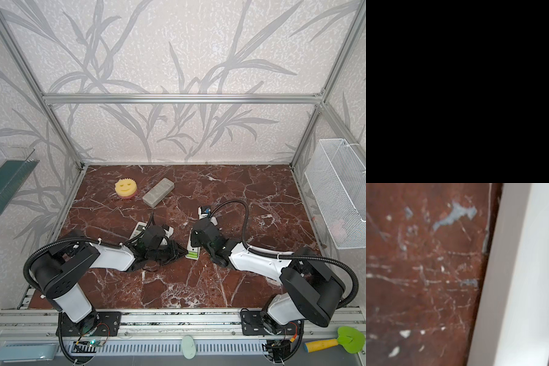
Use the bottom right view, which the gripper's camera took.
Q: How far into the scene is point (x=384, y=223), counting from the camera? Roughly is fine.
A: 7 cm
Q: 5 cm — is point (x=485, y=297) closer than that to the camera? (Y/N)
A: N
Q: depth from camera for point (x=433, y=283)
Roughly is fine.
A: 8 cm
Q: For the log: distance between point (x=426, y=340) and point (x=433, y=283)? Roughly is fine.
A: 2 cm
Q: Find the real distance, not the image one, between point (x=471, y=187) and point (x=384, y=223). Roughly is fine.
A: 4 cm
Q: Point (x=517, y=304) and point (x=453, y=194): distance? Roughly is fine.
A: 4 cm
Q: Guess how far point (x=453, y=194) is from the lens. Roughly is fine.
A: 8 cm
